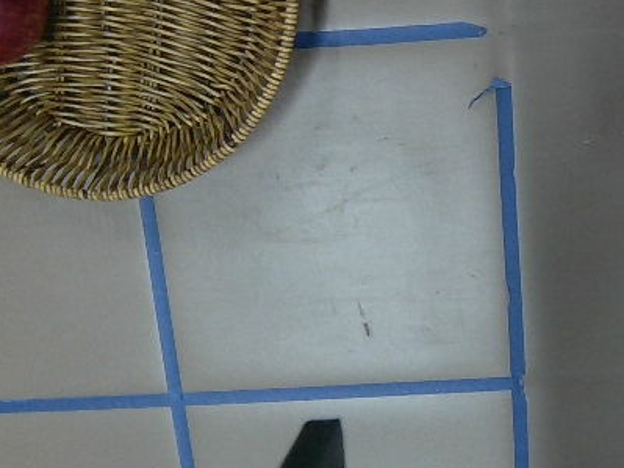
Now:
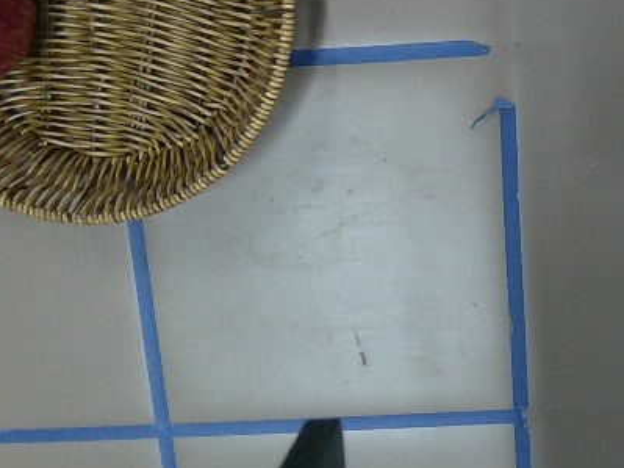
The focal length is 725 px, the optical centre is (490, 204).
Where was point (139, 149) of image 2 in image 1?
[150, 129]
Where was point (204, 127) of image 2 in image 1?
[212, 107]
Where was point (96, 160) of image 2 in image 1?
[108, 139]
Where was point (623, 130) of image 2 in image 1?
[615, 108]
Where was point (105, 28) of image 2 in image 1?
[116, 12]
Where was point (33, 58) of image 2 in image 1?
[47, 42]
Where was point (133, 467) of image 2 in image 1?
[147, 434]
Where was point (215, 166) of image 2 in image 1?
[223, 144]
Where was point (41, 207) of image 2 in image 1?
[57, 184]
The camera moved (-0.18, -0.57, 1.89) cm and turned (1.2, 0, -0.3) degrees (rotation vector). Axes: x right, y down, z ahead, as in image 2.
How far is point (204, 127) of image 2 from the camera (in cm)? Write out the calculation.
In image 1: (212, 107)
Lens distortion: small
Without the rotation = (212, 107) rotated by (-1.2, 0, 0.3) degrees = (213, 121)
Shift in x = 213 − 204 = 9 px, too small to triangulate
Depth by eye ≈ 43.7 cm
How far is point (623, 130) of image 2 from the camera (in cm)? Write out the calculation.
In image 1: (615, 108)
Lens distortion: small
Without the rotation = (615, 108) rotated by (-1.2, 0, 0.3) degrees = (615, 124)
Shift in x = 615 − 623 = -8 px, too small to triangulate
Depth by eye ≈ 44.1 cm
